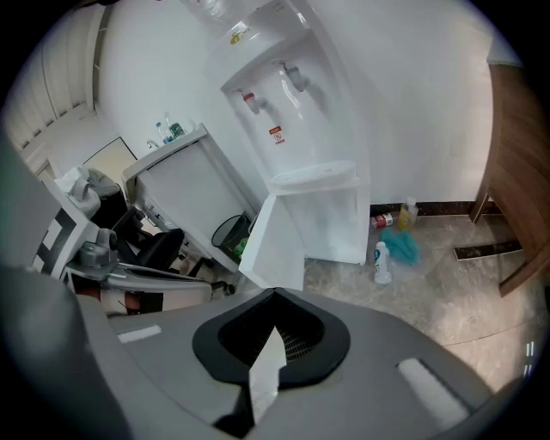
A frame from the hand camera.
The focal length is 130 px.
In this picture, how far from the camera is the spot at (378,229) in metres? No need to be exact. 0.54 m
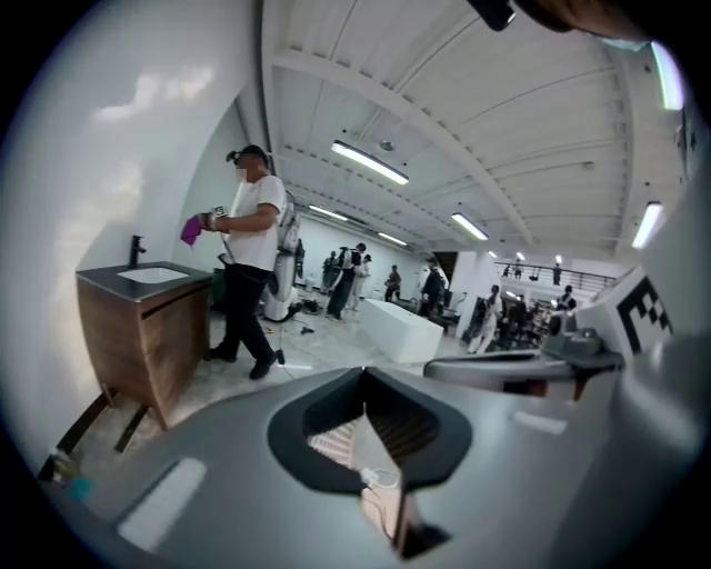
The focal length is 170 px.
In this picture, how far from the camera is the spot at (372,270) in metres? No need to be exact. 4.23 m
